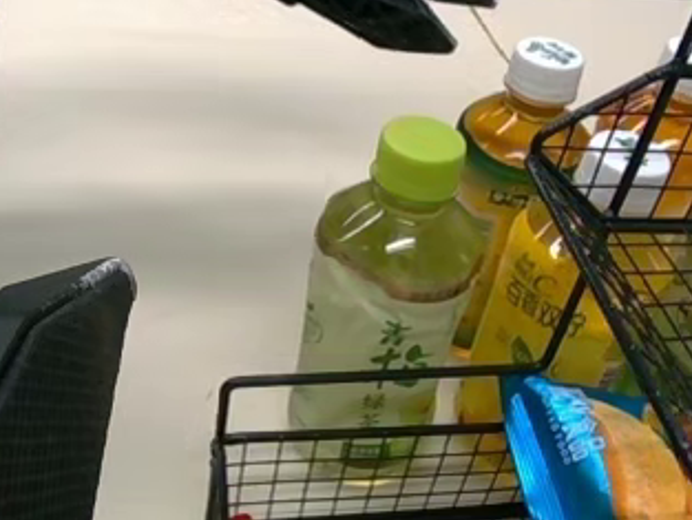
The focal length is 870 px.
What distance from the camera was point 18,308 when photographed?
3.11 inches

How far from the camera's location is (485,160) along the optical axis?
36.1 centimetres

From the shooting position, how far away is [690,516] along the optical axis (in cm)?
27.2

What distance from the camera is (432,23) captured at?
1.142ft

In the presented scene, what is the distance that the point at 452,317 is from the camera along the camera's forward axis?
32.9 cm

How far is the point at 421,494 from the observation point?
1.252 ft

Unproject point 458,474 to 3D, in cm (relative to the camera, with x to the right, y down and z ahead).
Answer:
(4.9, 9.2, 37.7)

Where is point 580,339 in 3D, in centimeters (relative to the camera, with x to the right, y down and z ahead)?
(9.0, 3.1, 33.3)

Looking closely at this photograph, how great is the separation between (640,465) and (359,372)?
3.99 inches

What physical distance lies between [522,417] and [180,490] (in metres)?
0.157

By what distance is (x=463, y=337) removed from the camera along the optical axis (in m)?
0.401

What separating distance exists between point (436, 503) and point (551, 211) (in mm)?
172

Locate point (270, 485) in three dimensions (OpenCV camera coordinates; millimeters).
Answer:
(-33, 99, 387)

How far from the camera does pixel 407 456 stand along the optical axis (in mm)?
373

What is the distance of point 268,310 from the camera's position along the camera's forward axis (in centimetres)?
45.5

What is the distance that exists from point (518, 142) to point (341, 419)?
13.5 centimetres
